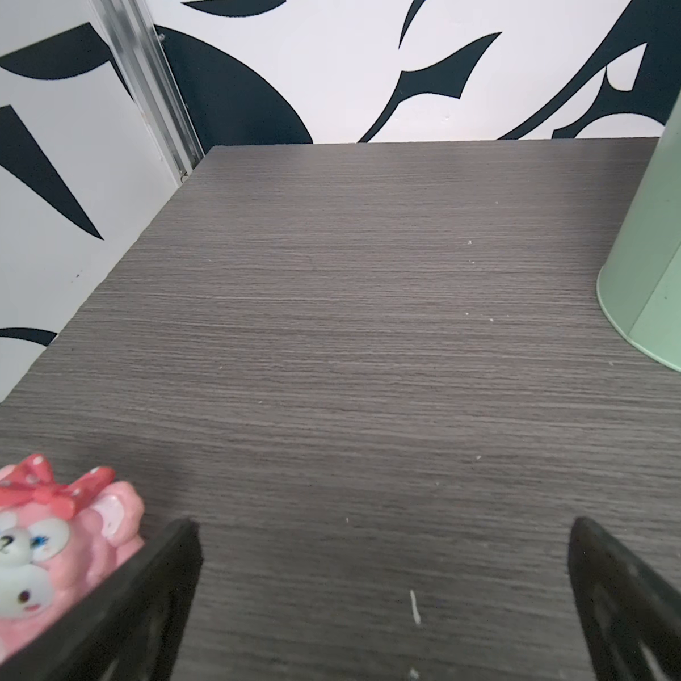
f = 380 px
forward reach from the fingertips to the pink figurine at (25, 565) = 1.6 centimeters
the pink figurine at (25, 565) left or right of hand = Left
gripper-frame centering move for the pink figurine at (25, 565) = Left: 11.5 centimeters / down: 3.4 centimeters
